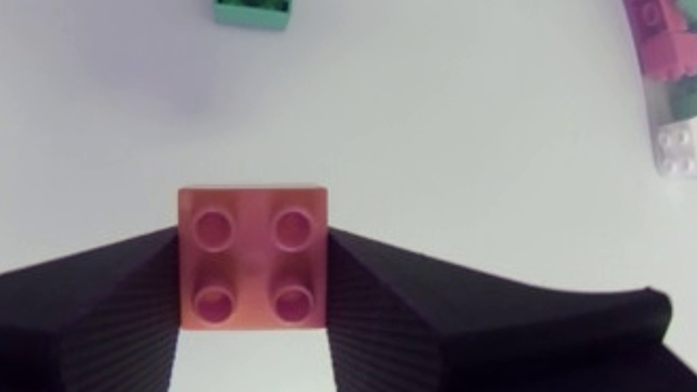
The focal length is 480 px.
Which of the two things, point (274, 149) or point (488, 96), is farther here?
point (488, 96)

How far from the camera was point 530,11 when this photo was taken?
23.6 cm

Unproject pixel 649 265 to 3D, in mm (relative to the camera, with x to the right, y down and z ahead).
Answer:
(187, 51, 255)

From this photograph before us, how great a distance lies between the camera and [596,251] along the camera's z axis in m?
0.24

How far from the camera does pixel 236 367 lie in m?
0.20

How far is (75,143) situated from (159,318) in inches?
5.36

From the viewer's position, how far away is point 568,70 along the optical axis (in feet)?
0.79

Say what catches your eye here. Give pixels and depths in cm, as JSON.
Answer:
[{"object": "red brick", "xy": [253, 259], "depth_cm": 9.8}]

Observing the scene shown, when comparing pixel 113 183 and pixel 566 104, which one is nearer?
pixel 113 183

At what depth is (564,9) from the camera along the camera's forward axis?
0.796ft

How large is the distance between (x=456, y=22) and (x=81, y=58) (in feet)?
0.59

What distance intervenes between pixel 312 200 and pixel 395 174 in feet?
0.39

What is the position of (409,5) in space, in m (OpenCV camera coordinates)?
(0.032, -0.090, 0.218)

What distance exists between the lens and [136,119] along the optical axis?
0.19 m

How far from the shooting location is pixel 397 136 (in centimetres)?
21.4

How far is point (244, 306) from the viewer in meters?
0.10

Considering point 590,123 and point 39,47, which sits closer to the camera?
point 39,47
